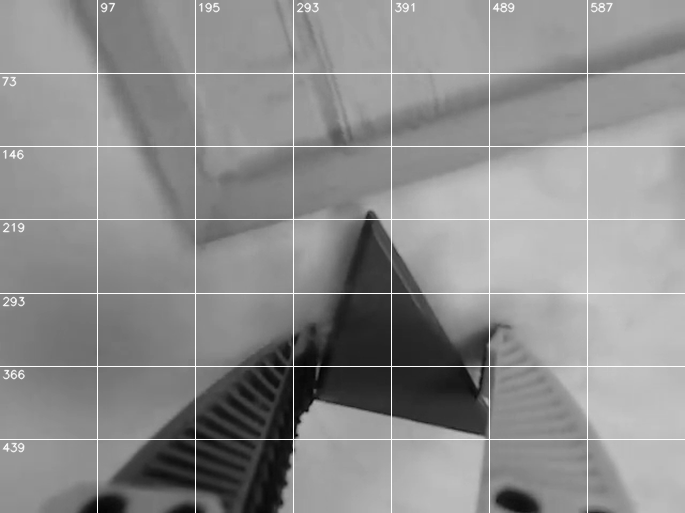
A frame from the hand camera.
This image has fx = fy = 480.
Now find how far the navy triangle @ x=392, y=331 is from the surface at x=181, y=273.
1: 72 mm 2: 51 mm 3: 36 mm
2
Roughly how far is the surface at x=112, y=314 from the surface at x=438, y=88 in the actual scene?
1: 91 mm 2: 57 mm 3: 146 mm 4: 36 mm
1
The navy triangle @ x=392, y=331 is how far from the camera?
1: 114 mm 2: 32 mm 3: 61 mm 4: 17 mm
1
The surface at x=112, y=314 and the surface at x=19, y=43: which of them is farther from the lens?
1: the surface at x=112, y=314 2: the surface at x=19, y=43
1
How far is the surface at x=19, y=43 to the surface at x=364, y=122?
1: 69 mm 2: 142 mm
1
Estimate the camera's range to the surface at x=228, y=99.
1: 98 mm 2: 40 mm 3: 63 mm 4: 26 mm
1
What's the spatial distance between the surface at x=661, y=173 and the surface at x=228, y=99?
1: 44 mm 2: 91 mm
2
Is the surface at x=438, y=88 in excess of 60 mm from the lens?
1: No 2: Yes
2
